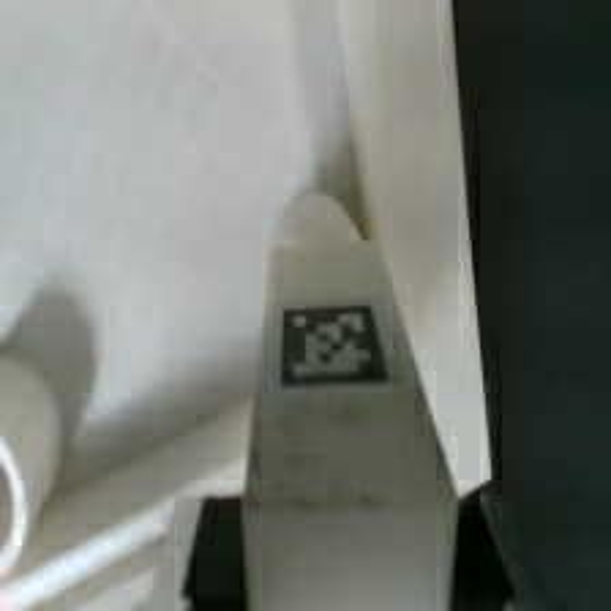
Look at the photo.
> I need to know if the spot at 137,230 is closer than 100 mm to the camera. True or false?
false
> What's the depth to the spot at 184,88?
143 mm
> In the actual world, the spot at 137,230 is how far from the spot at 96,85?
29 mm
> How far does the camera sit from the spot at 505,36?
147 mm
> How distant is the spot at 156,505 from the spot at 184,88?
78 mm
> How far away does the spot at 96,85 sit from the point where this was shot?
141 mm
